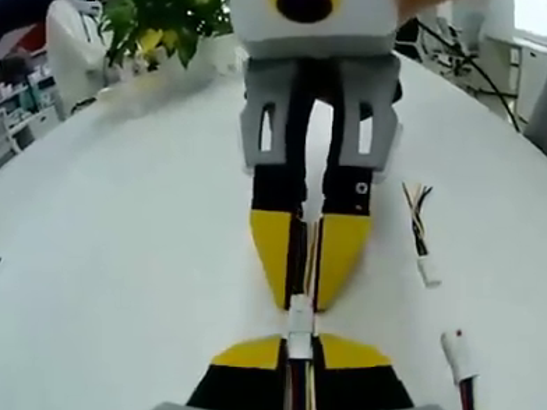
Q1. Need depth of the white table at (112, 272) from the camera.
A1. 184 millimetres

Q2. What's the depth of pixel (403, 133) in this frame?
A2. 283 millimetres

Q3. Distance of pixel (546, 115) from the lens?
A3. 217 millimetres

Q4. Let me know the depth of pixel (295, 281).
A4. 143 millimetres

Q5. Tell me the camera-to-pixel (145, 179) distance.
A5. 293 millimetres

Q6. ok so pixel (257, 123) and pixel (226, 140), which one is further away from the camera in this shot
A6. Pixel (226, 140)

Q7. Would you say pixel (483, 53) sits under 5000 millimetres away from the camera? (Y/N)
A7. Y

